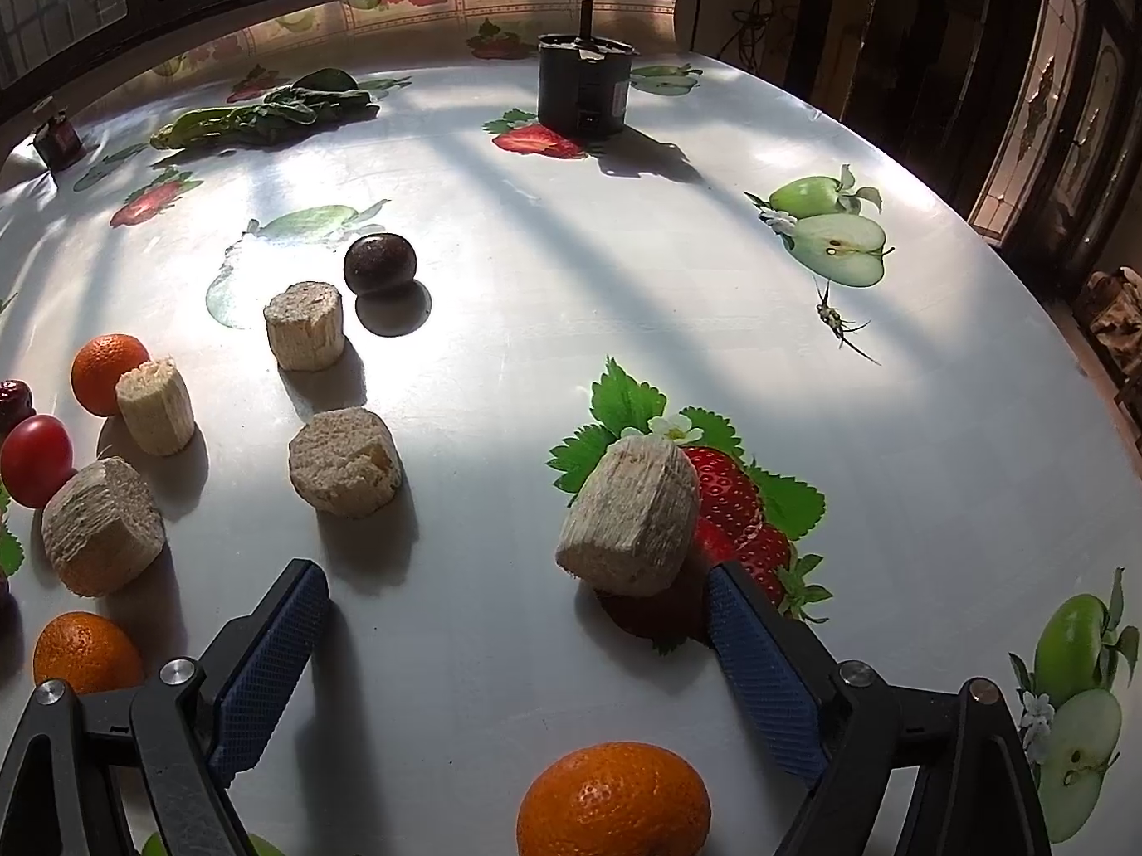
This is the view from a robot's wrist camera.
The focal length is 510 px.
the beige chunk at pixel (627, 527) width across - 2.6 cm
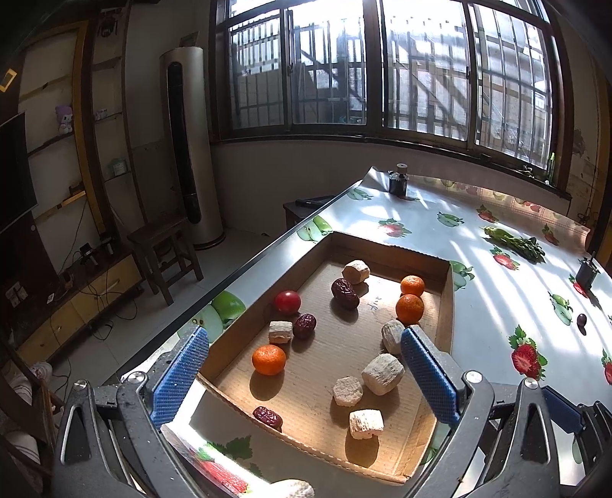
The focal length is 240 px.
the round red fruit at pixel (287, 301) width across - 3.1 cm
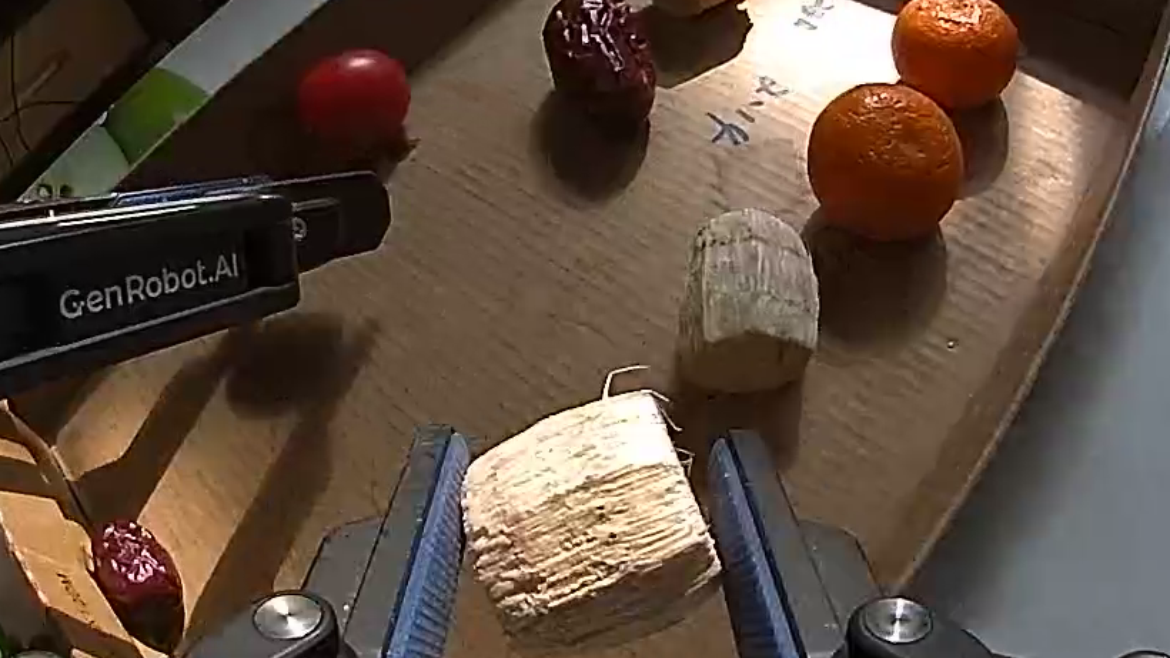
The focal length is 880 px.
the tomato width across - 3.2 cm
